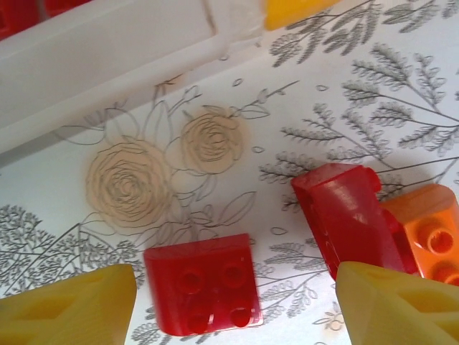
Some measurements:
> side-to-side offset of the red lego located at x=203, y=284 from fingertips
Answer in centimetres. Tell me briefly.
About 1.3 centimetres to the left.
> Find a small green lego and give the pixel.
This photo doesn't show any small green lego.
